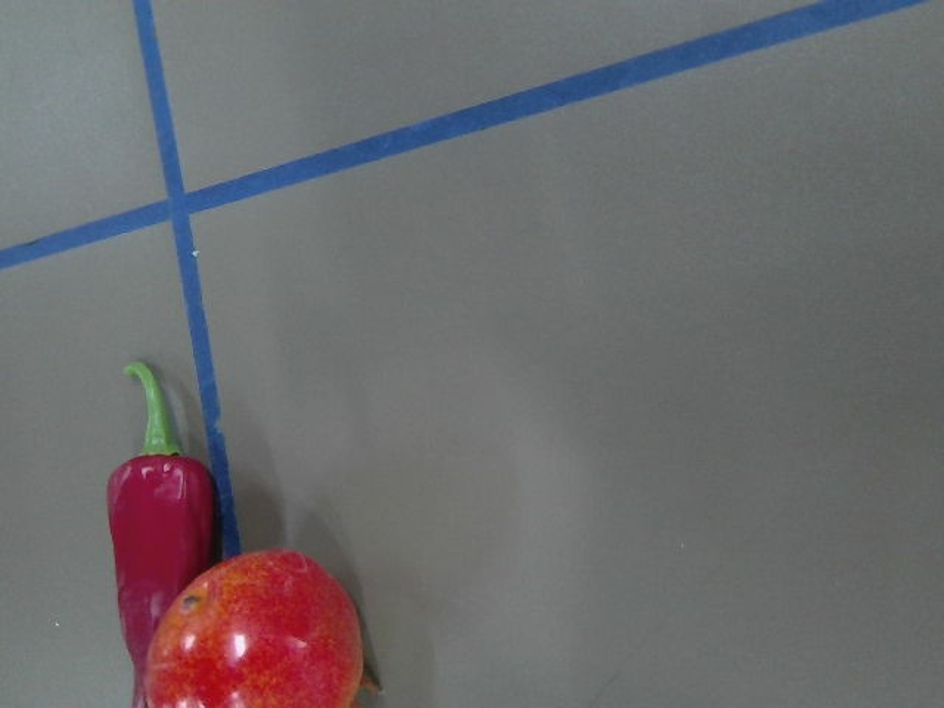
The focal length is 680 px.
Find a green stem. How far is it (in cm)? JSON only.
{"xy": [158, 435], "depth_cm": 30.7}
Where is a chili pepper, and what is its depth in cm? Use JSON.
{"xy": [162, 490], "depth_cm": 29.2}
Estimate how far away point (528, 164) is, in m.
0.27
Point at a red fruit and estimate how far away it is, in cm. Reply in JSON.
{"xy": [260, 633], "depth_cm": 23.9}
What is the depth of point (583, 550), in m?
0.27
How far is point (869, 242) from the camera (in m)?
0.23
